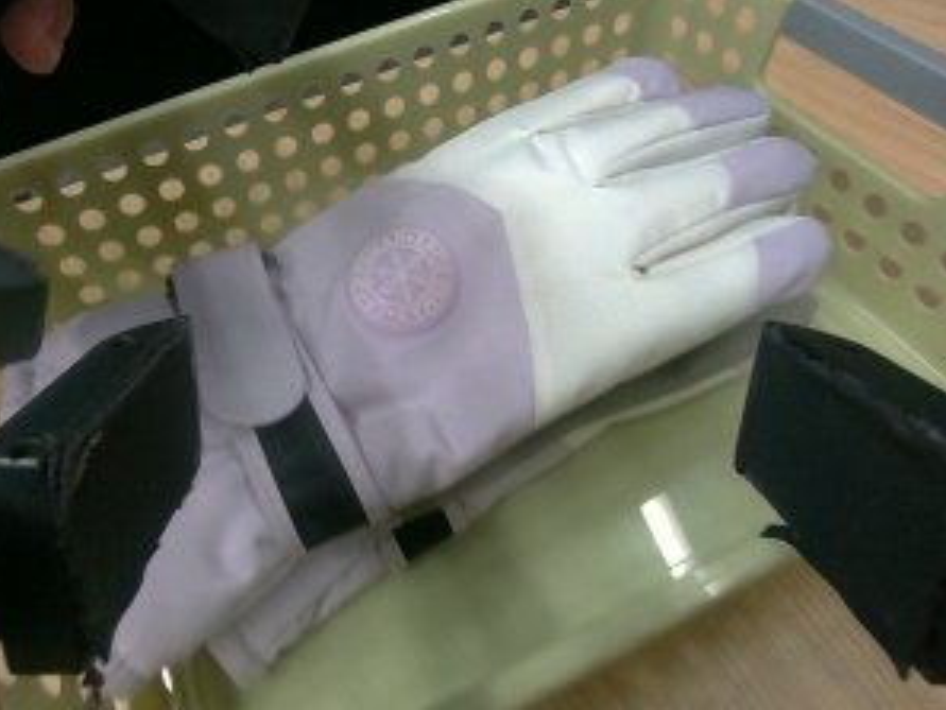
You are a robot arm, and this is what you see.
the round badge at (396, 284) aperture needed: 1.1 inches.
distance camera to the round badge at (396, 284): 7.2 inches.
